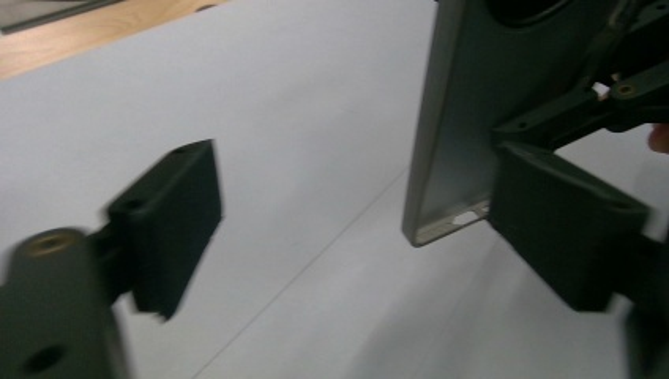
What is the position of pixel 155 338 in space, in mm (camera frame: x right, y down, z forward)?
(-102, 85, 194)

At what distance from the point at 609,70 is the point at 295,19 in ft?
1.117

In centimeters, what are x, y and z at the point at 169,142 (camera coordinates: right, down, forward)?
(-13.3, -3.8, 27.5)

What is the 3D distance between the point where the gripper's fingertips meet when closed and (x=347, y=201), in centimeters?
16.0

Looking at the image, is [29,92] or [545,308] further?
[29,92]

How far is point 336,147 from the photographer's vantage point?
0.977 feet

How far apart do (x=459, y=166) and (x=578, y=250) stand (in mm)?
85

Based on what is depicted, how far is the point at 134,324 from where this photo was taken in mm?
196

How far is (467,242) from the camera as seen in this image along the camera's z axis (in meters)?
0.262

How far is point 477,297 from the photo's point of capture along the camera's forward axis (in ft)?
0.776

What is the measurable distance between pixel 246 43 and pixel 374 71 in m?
0.140

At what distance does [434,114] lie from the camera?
130 mm

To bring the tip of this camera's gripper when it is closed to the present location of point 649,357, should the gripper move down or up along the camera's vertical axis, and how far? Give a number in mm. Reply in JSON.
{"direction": "down", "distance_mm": 33}

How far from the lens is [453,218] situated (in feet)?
0.579

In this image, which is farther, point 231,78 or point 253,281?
point 231,78

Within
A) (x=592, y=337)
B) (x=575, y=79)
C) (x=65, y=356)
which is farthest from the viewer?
(x=592, y=337)

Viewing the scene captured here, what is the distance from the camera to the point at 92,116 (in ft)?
0.916

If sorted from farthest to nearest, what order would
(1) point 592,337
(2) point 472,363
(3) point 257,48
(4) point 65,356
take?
(3) point 257,48
(1) point 592,337
(2) point 472,363
(4) point 65,356

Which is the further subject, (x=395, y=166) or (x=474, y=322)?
(x=395, y=166)

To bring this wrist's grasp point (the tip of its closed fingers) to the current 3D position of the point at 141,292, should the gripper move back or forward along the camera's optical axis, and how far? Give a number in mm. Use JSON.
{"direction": "back", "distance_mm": 33}

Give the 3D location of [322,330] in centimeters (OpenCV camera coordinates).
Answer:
(-0.7, 8.6, 21.0)

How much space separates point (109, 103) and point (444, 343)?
1.053ft

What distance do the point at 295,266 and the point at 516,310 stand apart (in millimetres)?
155

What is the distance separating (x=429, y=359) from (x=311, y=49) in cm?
31.7

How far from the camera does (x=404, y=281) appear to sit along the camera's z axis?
9.28 inches

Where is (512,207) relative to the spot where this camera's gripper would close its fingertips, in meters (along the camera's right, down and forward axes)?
(0.043, 0.009, -0.016)

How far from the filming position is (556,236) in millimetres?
78
